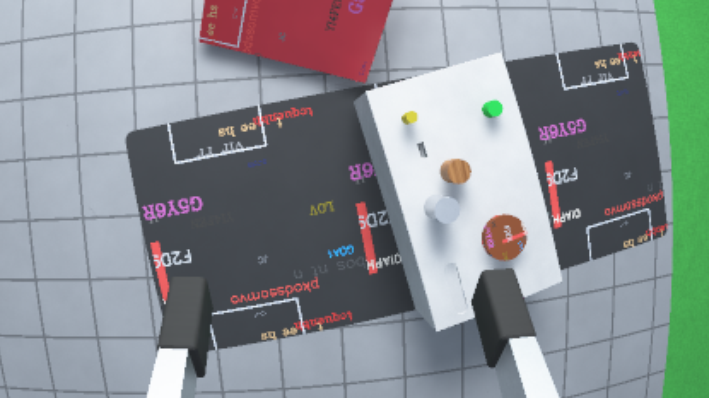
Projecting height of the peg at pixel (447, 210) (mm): 30
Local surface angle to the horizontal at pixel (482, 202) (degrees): 0
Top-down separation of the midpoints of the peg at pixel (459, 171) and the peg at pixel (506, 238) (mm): 68
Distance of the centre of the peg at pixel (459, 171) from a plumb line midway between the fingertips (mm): 114
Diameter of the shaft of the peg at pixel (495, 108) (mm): 13
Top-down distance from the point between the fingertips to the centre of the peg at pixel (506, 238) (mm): 157
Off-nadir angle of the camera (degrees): 8
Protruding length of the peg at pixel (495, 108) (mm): 12
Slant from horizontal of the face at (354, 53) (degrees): 40
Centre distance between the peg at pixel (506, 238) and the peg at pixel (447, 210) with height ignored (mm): 61
